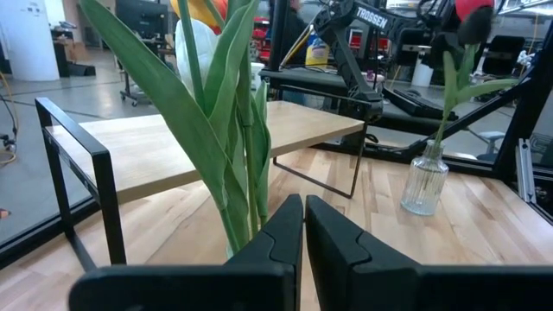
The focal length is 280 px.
> Which side is the thin stem at 200,98 on compared to the leaf at 473,91 in the image, right or left?
Options: right | left
left
> With the thin stem at 200,98 as the destination, does the leaf at 473,91 travel closer to the camera or farther from the camera?
Options: closer | farther
closer
